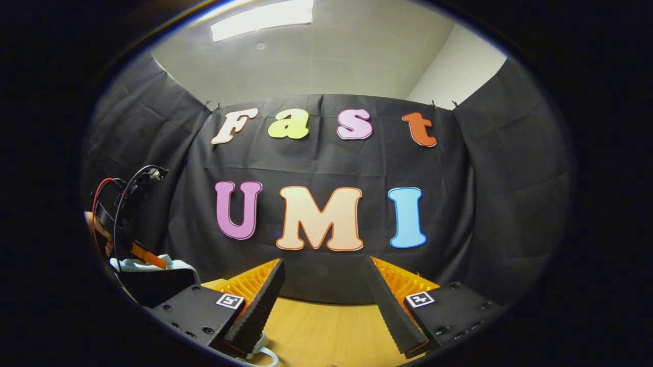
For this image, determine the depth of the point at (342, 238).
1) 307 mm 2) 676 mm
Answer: 2
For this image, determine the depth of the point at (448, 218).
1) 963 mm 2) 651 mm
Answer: 2
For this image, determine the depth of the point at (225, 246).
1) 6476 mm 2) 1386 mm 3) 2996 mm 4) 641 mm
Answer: 4
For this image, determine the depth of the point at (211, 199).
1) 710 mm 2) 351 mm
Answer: 1
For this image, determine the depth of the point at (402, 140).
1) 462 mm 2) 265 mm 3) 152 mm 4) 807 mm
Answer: 4
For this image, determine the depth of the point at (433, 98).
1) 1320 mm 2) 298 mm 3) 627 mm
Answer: 1
